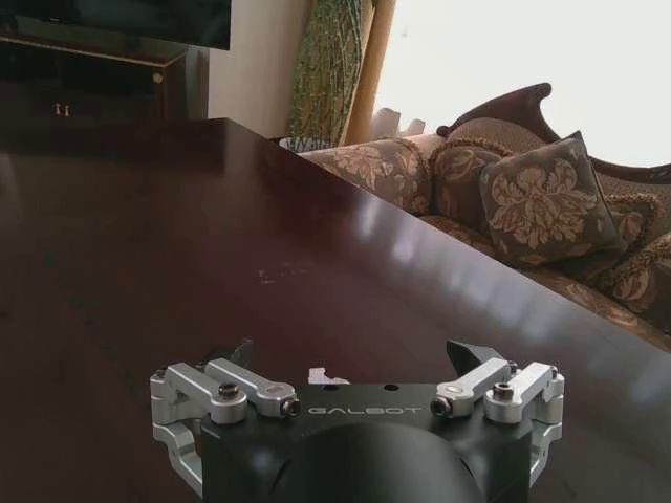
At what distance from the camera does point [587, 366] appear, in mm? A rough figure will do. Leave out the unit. 333
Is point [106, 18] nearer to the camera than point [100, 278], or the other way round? point [100, 278]
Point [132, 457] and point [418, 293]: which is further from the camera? point [418, 293]
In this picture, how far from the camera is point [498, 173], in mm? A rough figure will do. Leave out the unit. 1278
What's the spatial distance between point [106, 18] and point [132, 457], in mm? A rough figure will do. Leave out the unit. 2351
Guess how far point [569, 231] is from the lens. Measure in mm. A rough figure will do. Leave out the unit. 1145
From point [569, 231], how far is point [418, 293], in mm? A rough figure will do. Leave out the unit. 974
